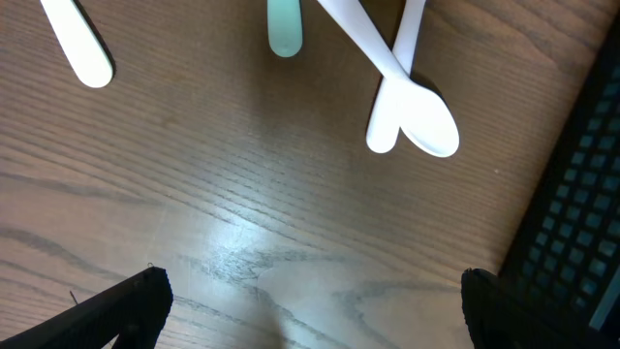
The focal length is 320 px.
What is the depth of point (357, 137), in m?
0.226
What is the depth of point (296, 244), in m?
0.238
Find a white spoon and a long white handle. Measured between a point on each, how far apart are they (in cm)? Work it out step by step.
White spoon: pixel (418, 107), depth ≈ 21.4 cm
Long white handle: pixel (84, 53), depth ≈ 20.1 cm
Difference across the image ≈ 22.2 cm
Depth difference = 21.4 - 20.1 = 1.3 cm
Total distance = √(difference across the image² + depth difference²) = √(22.2² + 1.3²) = 22.2 cm
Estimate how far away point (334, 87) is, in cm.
21.8
